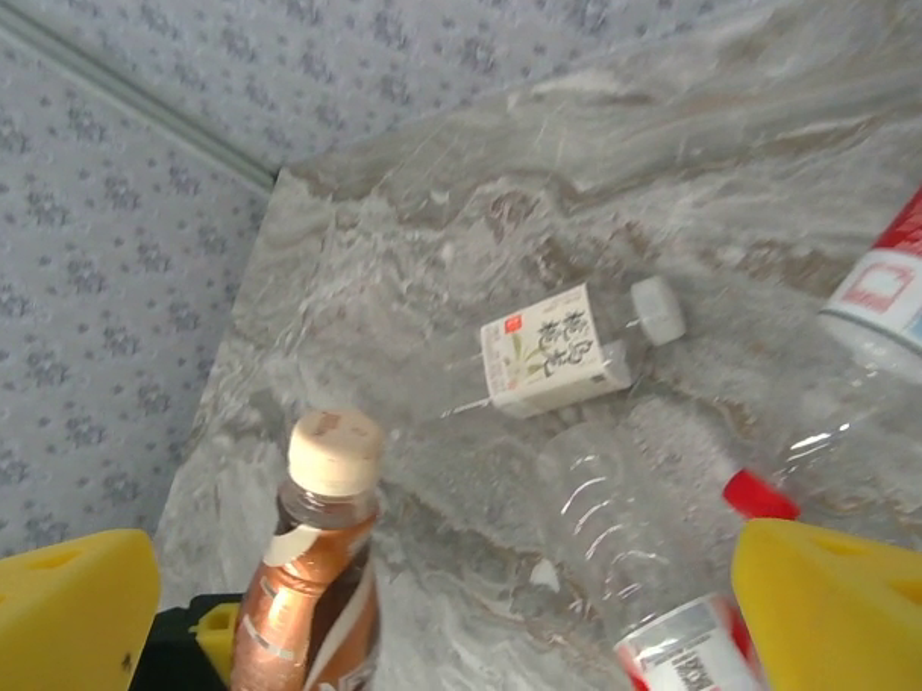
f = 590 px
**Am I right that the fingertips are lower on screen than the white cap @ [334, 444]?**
Yep

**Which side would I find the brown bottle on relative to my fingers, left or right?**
Left

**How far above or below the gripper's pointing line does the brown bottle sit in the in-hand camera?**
Down: 11.6 cm

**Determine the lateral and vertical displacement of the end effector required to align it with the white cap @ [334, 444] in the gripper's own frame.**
Left: 3.5 cm / down: 4.7 cm

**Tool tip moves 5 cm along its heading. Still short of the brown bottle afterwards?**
Yep

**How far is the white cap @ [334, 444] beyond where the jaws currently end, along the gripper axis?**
~9.3 cm

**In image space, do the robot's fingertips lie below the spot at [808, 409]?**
Yep

